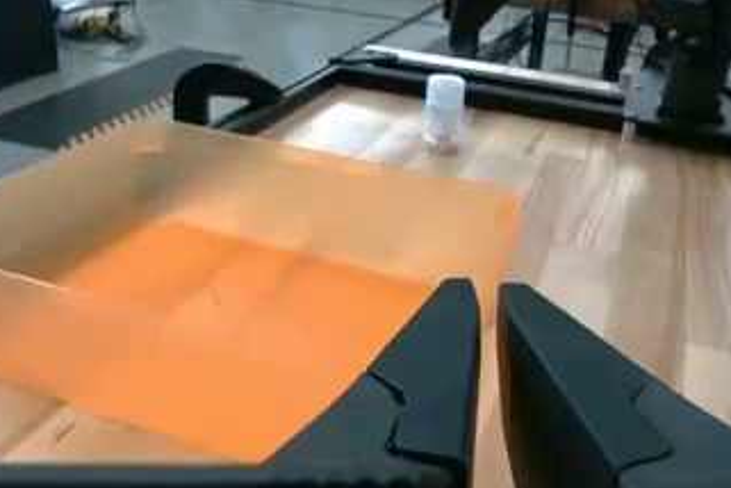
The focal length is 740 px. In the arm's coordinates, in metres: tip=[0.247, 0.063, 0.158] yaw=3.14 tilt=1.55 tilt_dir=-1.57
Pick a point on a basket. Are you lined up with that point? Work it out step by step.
Basket: at (196, 290)
Spot straight below the gripper: below the image
Gap right in the image ~ -0.132 m
Gap up in the image ~ 0.280 m
Image right, in the arm's axes = (cos(yaw), sin(yaw)) = (cos(3.14), sin(3.14)) = (-1.000, 0.002)
Image up, in the arm's axes = (-sin(yaw), cos(yaw)) = (-0.002, -1.000)
Move = gap right * image right + gap up * image up = -0.132 * (-1.000, 0.002) + 0.280 * (-0.002, -1.000) = (0.131, -0.280) m
Goal = tip + move = (0.247, 0.063) + (0.131, -0.280) = (0.378, -0.217) m
Distance to move = sqrt(0.131**2 + (-0.280)**2) = 0.309 m
Lined up (within 0.02 m)? 0.309 >= 0.02, so no
